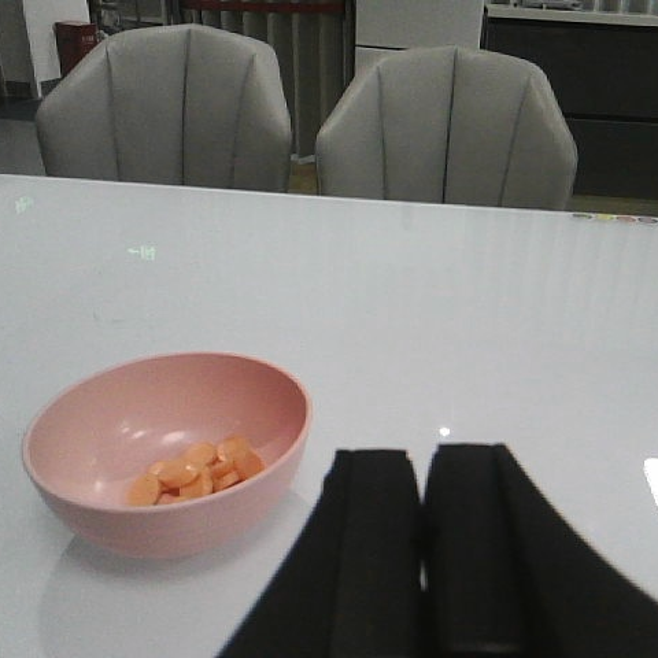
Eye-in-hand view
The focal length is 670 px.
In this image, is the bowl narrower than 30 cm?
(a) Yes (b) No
a
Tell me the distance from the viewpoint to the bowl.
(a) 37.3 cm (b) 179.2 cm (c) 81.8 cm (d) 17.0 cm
a
